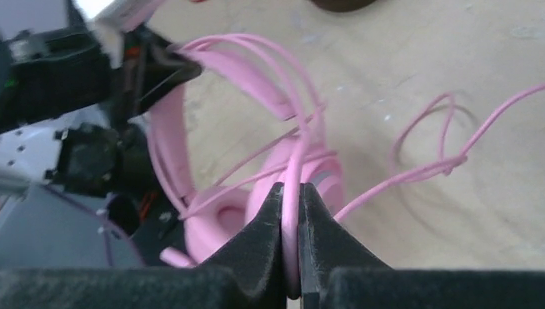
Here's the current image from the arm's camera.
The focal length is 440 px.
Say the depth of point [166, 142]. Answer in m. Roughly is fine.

0.41 metres

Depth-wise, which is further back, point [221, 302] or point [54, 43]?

point [54, 43]

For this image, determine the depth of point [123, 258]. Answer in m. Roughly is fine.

0.64 metres

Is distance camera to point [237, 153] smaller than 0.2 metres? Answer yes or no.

no

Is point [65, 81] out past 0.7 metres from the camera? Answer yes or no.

no

